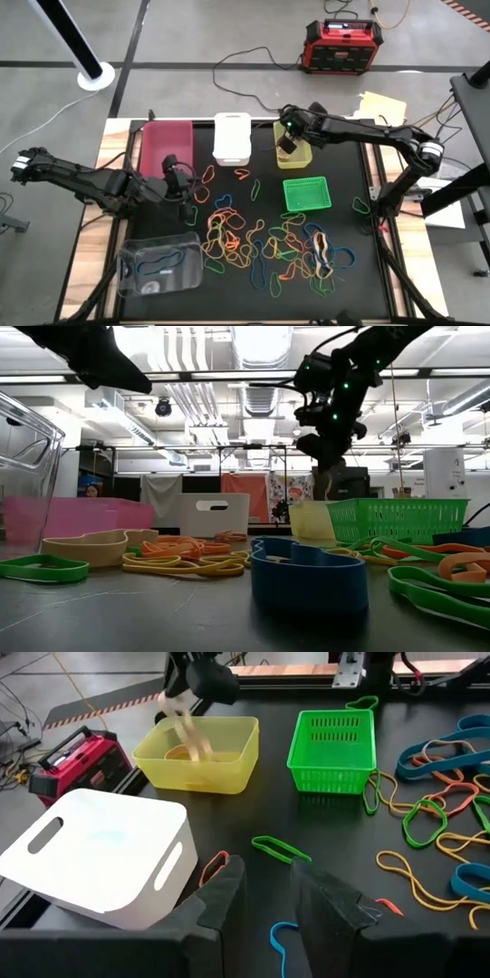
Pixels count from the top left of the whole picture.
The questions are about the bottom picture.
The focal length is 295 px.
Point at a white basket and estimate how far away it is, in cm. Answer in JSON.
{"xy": [104, 865], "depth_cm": 39.3}
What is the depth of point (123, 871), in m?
0.381
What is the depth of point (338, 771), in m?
0.380
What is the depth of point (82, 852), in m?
0.404
